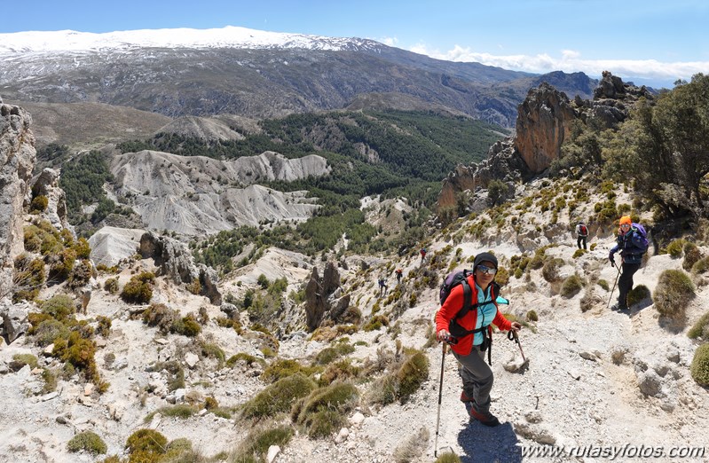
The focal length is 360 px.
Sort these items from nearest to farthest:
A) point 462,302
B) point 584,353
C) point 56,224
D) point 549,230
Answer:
1. point 462,302
2. point 584,353
3. point 56,224
4. point 549,230

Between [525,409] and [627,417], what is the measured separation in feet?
6.85

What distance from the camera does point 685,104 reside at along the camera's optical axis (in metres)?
17.7

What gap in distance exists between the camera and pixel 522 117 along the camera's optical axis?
74.6m

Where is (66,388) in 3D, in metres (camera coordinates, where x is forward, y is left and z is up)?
(14.32, 11.38, -6.23)

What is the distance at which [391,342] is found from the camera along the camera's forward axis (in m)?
22.6

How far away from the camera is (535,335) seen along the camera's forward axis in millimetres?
12117

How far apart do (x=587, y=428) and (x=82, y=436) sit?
1480 centimetres

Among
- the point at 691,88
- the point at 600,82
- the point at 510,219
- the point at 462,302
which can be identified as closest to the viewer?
the point at 462,302

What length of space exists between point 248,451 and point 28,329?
13229mm

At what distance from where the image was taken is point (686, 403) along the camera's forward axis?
7.81 m

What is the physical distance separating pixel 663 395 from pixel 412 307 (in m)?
24.3

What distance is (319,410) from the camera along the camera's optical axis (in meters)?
10.4

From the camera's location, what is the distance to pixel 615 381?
9242 millimetres

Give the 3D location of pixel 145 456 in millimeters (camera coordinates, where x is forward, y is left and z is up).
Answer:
(11398, 6596, -7085)

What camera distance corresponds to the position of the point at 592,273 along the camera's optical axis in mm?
17281

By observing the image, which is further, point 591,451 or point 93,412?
point 93,412

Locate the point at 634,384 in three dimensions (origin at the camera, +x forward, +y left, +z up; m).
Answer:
(8.91, -6.89, -3.77)

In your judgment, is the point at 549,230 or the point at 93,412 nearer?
the point at 93,412

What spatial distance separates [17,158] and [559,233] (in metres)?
36.2

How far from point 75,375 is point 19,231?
378 inches

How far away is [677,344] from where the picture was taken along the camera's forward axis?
923 cm
